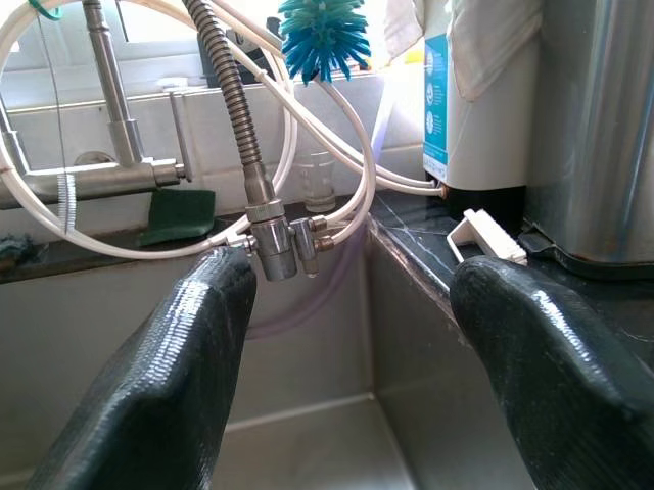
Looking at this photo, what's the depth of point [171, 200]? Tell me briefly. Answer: I'd estimate 40.1 cm.
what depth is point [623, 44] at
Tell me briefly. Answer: It's about 20.2 cm away.
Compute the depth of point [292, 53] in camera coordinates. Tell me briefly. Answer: 24.7 cm or so.
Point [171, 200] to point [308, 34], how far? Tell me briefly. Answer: Around 22.8 cm, point to point.
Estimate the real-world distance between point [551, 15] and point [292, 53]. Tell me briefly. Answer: It's about 16.6 cm.
